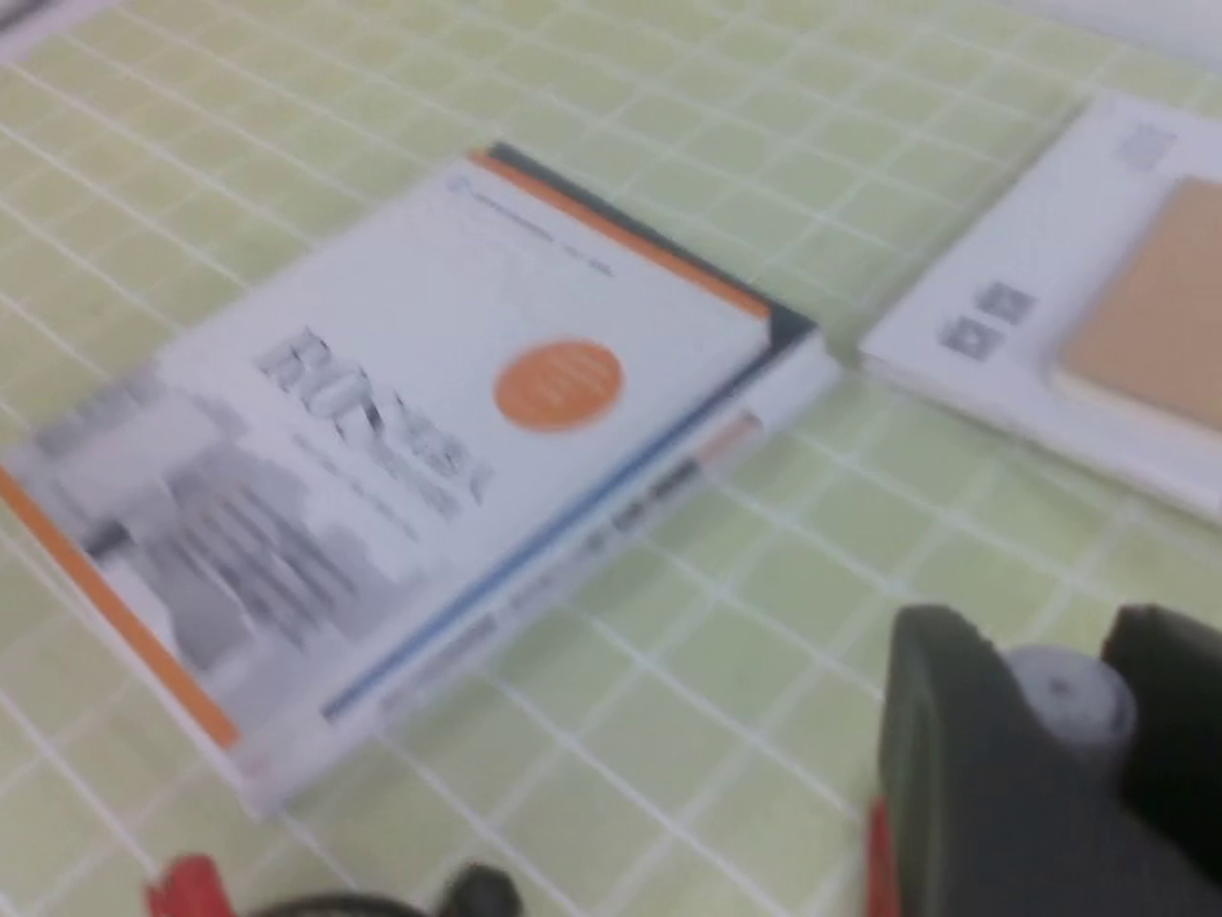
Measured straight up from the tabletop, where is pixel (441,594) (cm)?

3.0 centimeters

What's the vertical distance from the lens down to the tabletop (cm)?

35.9 centimeters

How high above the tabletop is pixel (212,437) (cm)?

3.7 centimeters

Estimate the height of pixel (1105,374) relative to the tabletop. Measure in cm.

1.9 centimeters

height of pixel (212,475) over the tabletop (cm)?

3.7 centimeters

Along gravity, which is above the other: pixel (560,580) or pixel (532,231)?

pixel (532,231)

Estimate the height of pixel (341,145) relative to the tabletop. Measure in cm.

0.0 centimeters

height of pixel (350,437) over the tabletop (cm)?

3.7 centimeters

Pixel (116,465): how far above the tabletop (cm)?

3.7 centimeters

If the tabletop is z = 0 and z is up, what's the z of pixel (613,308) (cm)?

3.7 centimeters

